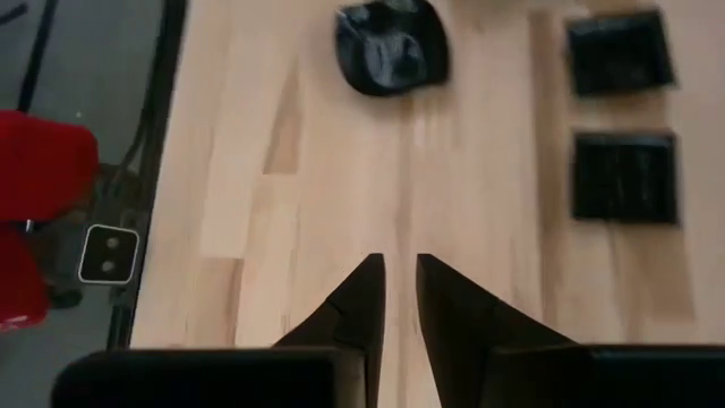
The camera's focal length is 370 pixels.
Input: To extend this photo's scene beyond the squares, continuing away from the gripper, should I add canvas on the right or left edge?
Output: right
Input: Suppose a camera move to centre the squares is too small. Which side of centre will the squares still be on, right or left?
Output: right
